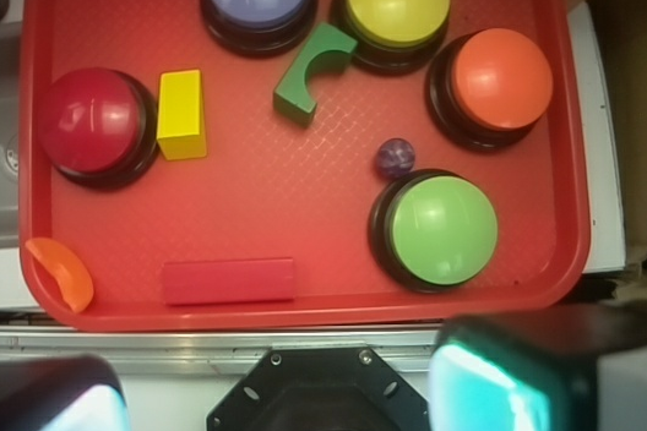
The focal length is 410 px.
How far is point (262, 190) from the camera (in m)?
0.29
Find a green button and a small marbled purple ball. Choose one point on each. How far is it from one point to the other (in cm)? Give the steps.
Green button: pixel (436, 227), depth ≈ 25.8 cm
Small marbled purple ball: pixel (396, 157), depth ≈ 27.1 cm
Difference across the image ≈ 5.2 cm
Depth difference = 27.1 - 25.8 = 1.3 cm
Distance = sqrt(difference across the image^2 + depth difference^2) = sqrt(5.2^2 + 1.3^2) = 5.4 cm
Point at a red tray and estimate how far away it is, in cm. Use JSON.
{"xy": [315, 212], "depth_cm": 29.4}
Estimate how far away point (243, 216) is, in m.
0.29
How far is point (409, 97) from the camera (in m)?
0.30
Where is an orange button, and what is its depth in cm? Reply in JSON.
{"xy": [499, 82], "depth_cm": 26.2}
